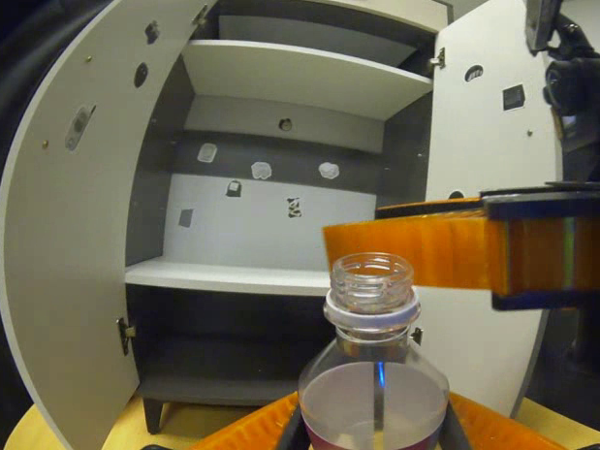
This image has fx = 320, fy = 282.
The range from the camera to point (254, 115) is 0.695 meters.
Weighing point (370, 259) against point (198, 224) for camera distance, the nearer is point (370, 259).
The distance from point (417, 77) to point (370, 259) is 0.564 meters.
